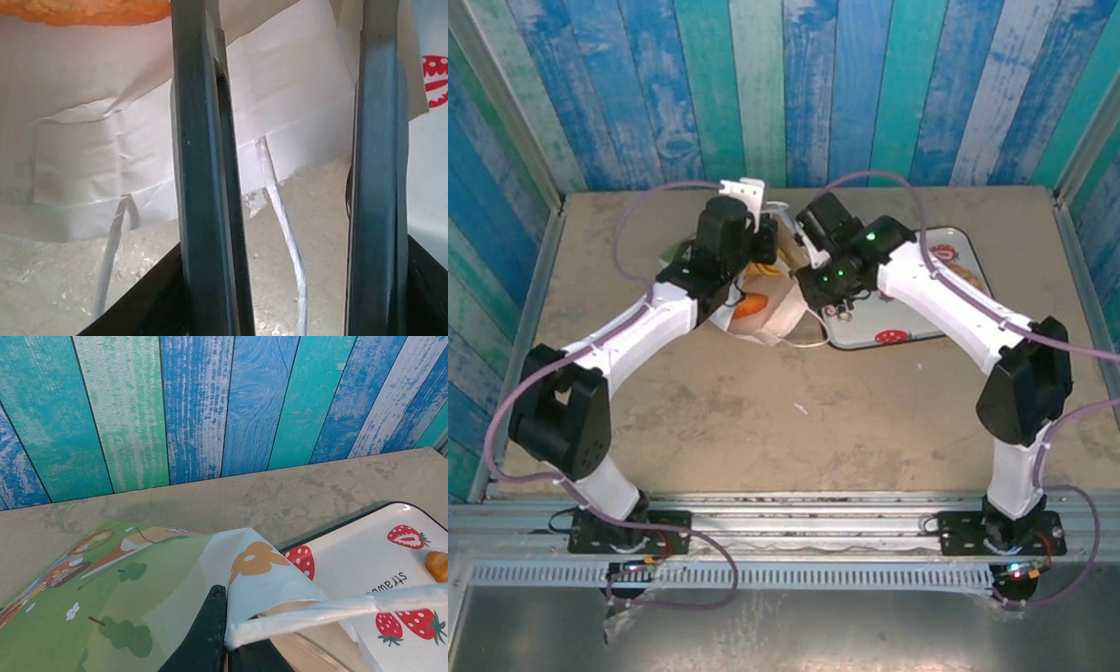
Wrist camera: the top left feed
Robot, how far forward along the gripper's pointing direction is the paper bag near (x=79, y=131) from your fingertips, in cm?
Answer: 9.1 centimetres.
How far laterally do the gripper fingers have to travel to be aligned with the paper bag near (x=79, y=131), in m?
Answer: 0.095 metres to the left.
